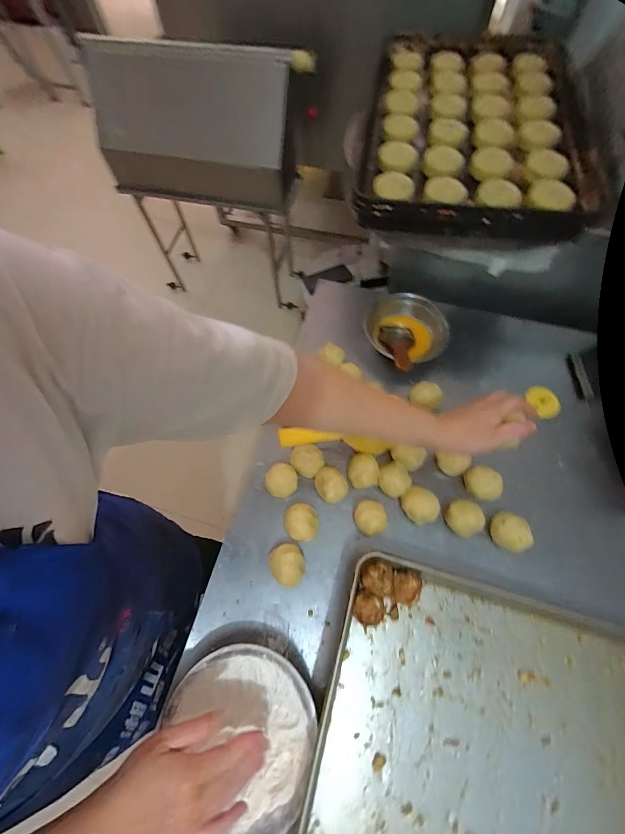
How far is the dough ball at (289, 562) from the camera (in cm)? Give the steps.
Endpoints: (286, 542), (286, 587)
Actual size ≈ 7.0 cm
Apparent size = 587 - 542 = 45 px
Focal length ≈ 320 px
Depth = focal length × actual size / apparent size = 320 × 7.0 / 45 = 49.8 cm
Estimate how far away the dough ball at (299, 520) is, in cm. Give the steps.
Endpoints: (301, 502), (301, 542)
Actual size ≈ 6.6 cm
Apparent size = 542 - 502 = 40 px
Depth = focal length × actual size / apparent size = 320 × 6.6 / 40 = 52.8 cm
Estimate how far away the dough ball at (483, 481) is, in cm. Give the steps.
Endpoints: (463, 483), (503, 483)
Actual size ≈ 6.6 cm
Apparent size = 503 - 463 = 40 px
Depth = focal length × actual size / apparent size = 320 × 6.6 / 40 = 52.8 cm
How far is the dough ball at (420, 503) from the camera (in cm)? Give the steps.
Endpoints: (405, 492), (436, 520)
Actual size ≈ 6.7 cm
Apparent size = √((436 - 405)² + (520 - 492)²) = 42 px
Depth = focal length × actual size / apparent size = 320 × 6.7 / 42 = 51.0 cm
